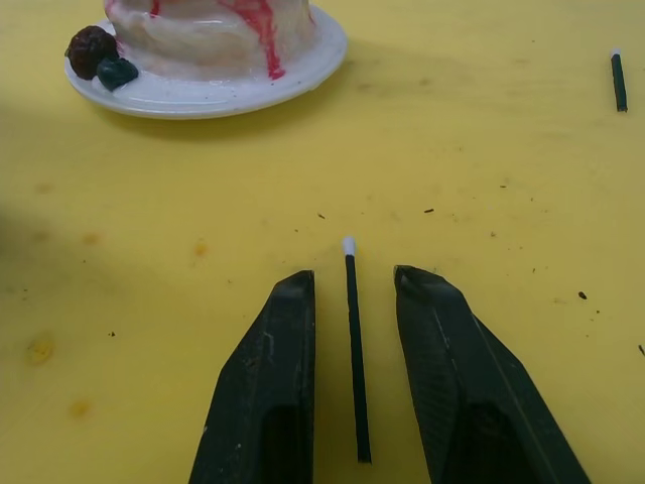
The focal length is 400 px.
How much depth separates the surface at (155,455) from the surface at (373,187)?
about 5.2 centimeters
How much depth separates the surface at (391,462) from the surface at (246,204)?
about 4.8 centimeters
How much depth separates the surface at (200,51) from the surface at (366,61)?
about 4.7 centimeters
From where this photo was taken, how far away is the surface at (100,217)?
about 12.0 centimeters
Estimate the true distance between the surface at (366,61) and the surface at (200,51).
about 8.3 centimeters
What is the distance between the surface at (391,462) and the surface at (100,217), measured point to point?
about 10.5 centimeters
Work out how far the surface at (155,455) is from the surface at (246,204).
about 7.2 centimeters
